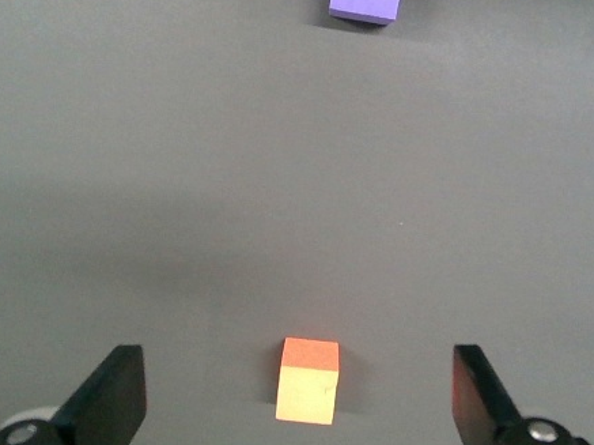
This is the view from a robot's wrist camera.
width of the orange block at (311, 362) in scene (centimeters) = 5.8
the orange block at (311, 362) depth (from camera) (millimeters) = 552
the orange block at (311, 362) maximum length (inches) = 3.3
